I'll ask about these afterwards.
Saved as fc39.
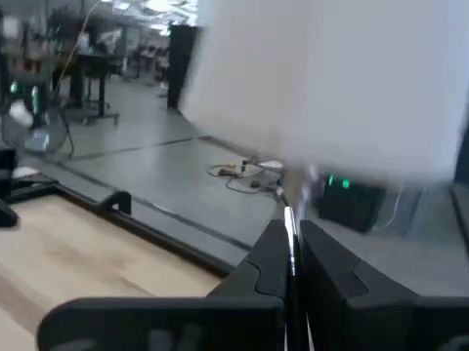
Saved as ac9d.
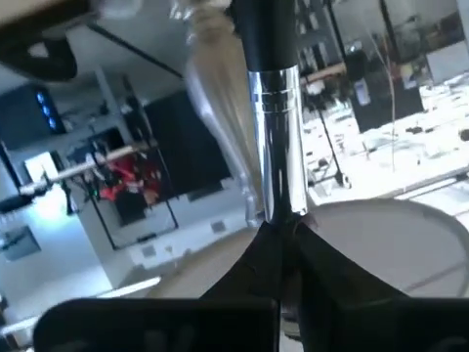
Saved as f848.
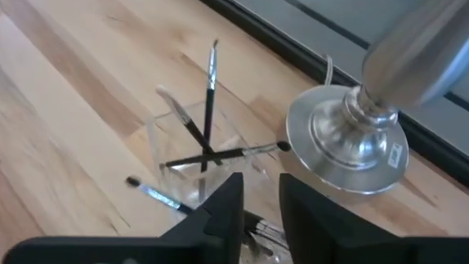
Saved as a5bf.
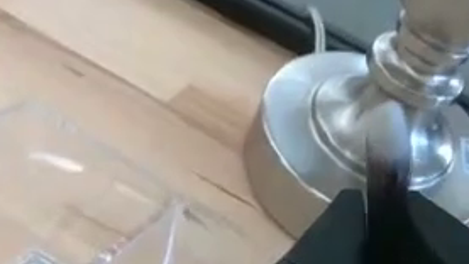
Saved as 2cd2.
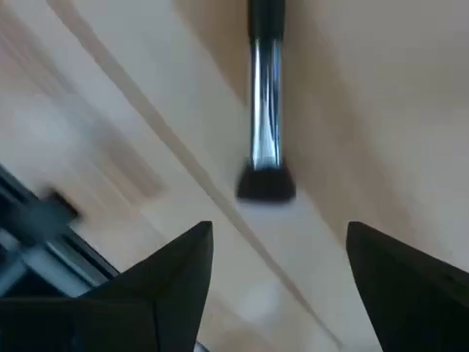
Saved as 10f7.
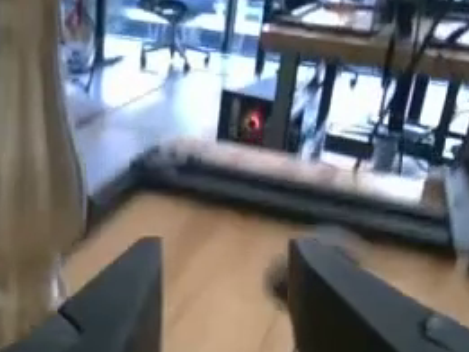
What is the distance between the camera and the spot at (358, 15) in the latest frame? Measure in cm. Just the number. 215.8
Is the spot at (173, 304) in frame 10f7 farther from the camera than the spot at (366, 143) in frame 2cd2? Yes
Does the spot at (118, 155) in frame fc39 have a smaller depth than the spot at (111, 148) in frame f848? No
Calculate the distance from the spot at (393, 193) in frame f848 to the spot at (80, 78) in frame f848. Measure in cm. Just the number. 36.8
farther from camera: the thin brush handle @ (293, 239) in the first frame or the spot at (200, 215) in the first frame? spot at (200, 215) in the first frame
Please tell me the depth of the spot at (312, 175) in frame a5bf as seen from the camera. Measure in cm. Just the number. 24.4
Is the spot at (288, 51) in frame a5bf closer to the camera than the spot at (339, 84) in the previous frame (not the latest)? No
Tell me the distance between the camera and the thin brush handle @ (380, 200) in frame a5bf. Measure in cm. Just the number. 9.5
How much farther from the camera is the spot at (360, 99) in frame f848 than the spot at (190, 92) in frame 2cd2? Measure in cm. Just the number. 8.5
